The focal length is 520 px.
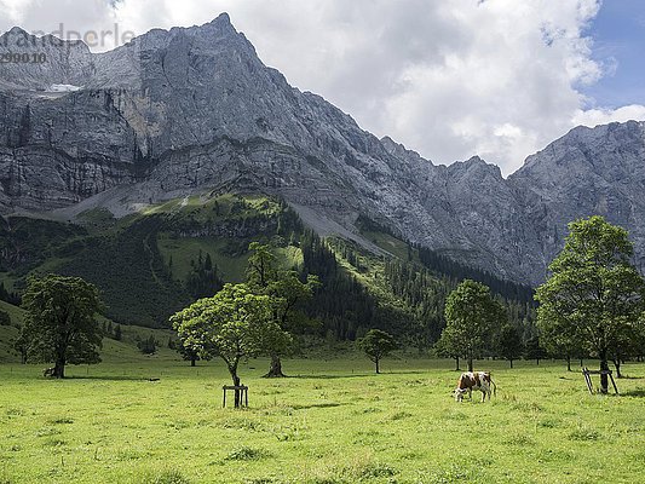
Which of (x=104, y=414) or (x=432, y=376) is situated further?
(x=432, y=376)

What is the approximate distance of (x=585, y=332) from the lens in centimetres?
4474

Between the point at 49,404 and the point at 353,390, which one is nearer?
the point at 49,404

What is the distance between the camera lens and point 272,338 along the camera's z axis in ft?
218

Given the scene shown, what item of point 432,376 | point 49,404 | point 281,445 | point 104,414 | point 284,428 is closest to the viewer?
point 281,445

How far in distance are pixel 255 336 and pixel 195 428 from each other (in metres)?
16.3

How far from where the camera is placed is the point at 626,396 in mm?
40741

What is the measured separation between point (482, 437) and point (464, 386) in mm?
17276

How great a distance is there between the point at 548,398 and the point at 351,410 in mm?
16234

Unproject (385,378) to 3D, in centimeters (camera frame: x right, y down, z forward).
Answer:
(943, 2047, 7753)

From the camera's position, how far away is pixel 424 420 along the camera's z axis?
1227 inches

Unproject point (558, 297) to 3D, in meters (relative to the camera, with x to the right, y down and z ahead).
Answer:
(21.45, 5.03, 47.02)

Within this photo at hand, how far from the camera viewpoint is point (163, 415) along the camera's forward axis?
3730 centimetres

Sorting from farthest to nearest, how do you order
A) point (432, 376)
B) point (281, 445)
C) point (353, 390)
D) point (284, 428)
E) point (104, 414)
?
1. point (432, 376)
2. point (353, 390)
3. point (104, 414)
4. point (284, 428)
5. point (281, 445)

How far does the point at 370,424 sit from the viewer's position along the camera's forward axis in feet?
100

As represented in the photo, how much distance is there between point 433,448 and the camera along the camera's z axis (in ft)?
75.3

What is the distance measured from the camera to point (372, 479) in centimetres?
1775

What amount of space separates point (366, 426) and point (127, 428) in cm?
1445

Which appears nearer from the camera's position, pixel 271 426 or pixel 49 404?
pixel 271 426

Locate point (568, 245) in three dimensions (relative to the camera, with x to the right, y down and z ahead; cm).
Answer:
(2214, 29, 4661)

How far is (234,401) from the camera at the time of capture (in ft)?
147

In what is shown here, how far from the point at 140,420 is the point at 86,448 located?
9.95 metres

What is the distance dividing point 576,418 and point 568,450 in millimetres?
9591
